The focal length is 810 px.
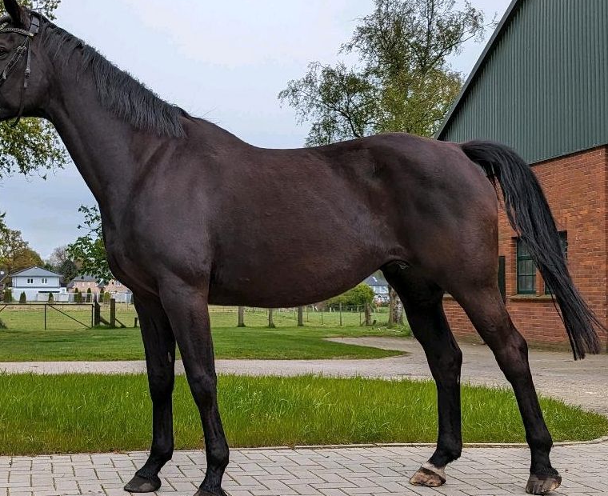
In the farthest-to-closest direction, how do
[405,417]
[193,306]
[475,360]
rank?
[475,360] > [405,417] > [193,306]

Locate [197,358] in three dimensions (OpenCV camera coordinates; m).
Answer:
(-0.60, 0.62, 4.53)

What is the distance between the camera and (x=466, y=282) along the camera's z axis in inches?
195

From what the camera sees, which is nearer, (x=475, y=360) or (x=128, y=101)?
(x=128, y=101)

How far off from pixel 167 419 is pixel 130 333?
2156cm

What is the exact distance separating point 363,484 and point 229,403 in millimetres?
2912

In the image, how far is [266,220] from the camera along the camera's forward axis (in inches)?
190

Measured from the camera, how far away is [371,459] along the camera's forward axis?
594 cm

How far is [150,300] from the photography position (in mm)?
4864

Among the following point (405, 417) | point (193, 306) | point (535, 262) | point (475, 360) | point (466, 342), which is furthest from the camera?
point (466, 342)

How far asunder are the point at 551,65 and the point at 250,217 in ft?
49.8

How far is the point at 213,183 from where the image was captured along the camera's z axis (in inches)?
189

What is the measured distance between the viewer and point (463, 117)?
22032mm

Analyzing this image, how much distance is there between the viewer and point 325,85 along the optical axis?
3688cm

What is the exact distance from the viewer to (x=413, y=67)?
115 feet

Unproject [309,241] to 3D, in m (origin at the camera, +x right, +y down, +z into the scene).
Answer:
(0.03, -0.04, 4.88)

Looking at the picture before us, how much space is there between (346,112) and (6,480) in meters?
32.9

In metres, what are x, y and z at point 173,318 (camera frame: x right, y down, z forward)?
(-0.73, 0.40, 4.50)

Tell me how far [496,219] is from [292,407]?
3.34 meters

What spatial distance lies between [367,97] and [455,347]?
31.3 metres

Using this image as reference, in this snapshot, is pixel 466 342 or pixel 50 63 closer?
pixel 50 63

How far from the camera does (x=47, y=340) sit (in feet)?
73.3

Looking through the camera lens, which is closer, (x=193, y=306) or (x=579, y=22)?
(x=193, y=306)
